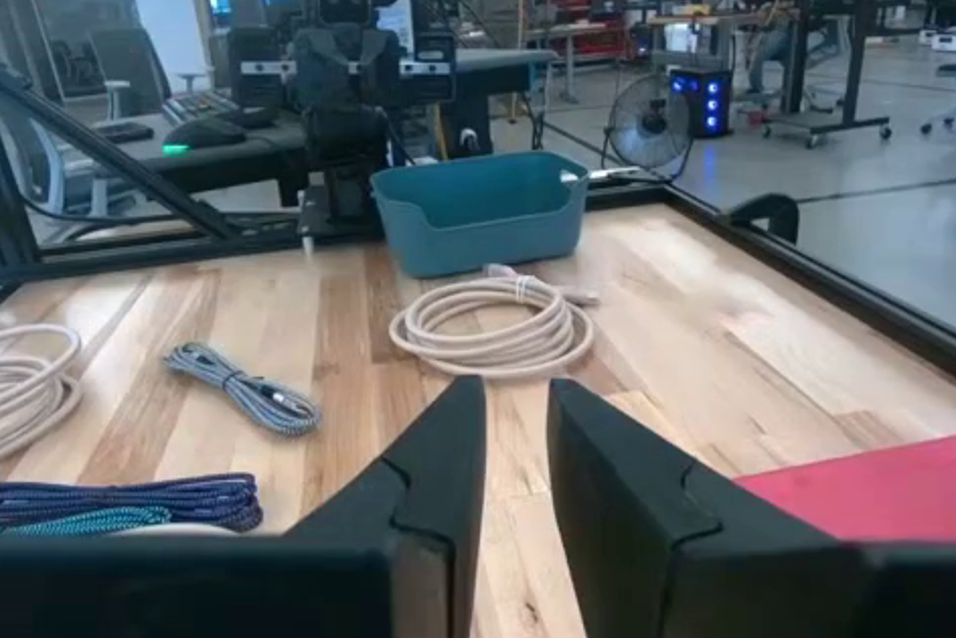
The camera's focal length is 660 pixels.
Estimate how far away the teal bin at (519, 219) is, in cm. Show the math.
True size ≈ 18.6 cm
Edge pixels: (384, 226), (583, 200)
Size in pixels = √((583 - 384)² + (226 - 200)²) = 201 px
Depth = focal length × true size / size in pixels = 660 × 18.6 / 201 = 61.1 cm
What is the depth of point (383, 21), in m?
0.587
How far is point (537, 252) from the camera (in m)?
0.625
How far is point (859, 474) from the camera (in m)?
0.247
